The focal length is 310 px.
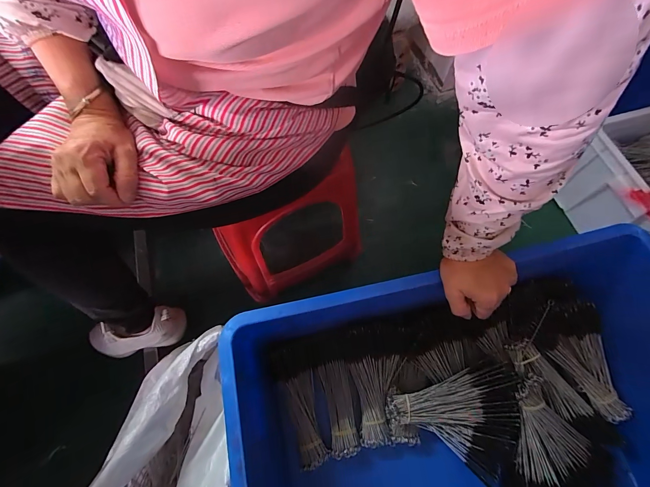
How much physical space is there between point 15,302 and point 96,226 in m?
0.46

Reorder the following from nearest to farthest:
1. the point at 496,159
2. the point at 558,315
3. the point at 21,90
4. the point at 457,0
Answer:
the point at 457,0
the point at 496,159
the point at 21,90
the point at 558,315

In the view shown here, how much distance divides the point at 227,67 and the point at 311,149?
0.455ft

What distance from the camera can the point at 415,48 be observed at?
1.17 m

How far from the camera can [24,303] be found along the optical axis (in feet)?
2.72

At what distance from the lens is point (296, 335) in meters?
0.52

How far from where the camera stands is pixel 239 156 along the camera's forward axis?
345 mm

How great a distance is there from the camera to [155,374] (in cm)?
52.5

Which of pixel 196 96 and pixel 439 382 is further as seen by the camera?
pixel 439 382

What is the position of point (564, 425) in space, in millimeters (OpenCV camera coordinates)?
(377, 288, 495)

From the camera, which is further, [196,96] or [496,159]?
[196,96]

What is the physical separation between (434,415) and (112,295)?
0.60 metres

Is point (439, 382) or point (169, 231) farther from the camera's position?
point (169, 231)

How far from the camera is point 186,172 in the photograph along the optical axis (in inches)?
13.56

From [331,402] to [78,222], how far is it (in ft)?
1.81

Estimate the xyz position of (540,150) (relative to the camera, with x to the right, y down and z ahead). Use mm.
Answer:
(171, -74, 249)

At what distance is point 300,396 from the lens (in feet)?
1.75

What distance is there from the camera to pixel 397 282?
0.42 metres

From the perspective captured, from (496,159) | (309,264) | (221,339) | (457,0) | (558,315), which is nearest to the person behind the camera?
(457,0)

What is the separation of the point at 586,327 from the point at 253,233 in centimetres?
58.1

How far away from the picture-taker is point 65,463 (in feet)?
2.58

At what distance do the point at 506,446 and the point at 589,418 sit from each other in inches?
5.54

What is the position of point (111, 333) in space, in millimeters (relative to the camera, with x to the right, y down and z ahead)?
(-445, 189, 654)
